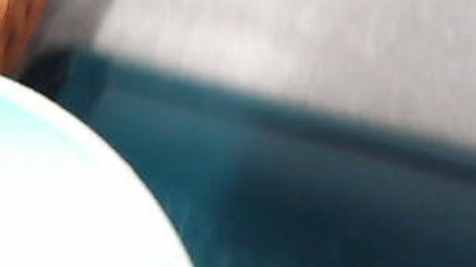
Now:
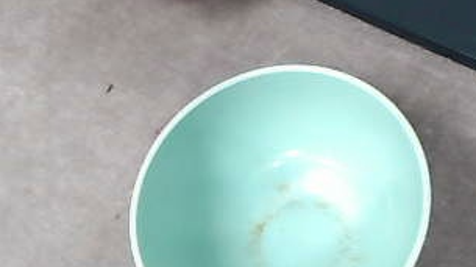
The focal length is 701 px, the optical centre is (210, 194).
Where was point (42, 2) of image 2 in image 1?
out of view
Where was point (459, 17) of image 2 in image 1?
out of view
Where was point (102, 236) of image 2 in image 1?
out of view
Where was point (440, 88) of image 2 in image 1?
out of view
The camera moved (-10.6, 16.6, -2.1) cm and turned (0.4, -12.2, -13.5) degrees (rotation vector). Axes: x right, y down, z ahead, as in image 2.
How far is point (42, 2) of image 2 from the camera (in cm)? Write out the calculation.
In image 1: out of view, so can't triangulate
Depth ≈ 43.3 cm
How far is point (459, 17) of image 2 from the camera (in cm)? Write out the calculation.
In image 1: out of view, so can't triangulate
Depth ≈ 33.0 cm
